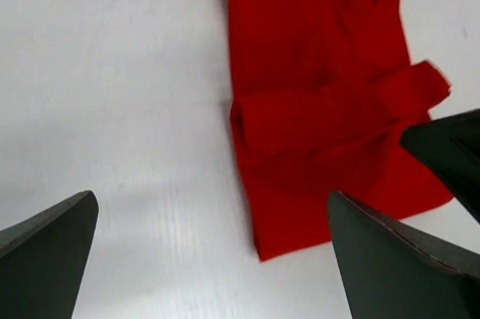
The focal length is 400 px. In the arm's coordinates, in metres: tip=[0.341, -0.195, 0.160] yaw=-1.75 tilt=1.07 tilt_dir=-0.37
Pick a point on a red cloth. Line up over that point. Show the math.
Red cloth: pixel (328, 88)
Spot straight below the gripper: (146, 207)
Offset right in the image ≈ 0.153 m
Offset up in the image ≈ 0.104 m
Image right, in the arm's axes = (cos(yaw), sin(yaw)) = (cos(-1.75), sin(-1.75)) = (-0.178, -0.984)
Image up, in the arm's axes = (-sin(yaw), cos(yaw)) = (0.984, -0.178)
Move = offset right × image right + offset up × image up = 0.153 × (-0.178, -0.984) + 0.104 × (0.984, -0.178) = (0.075, -0.169) m
Target = tip + move = (0.341, -0.195) + (0.075, -0.169) = (0.416, -0.364) m
Length of the move = √(0.075² + (-0.169)²) = 0.185 m
Lined up already (within 0.02 m)? 0.185 ≥ 0.02, so no
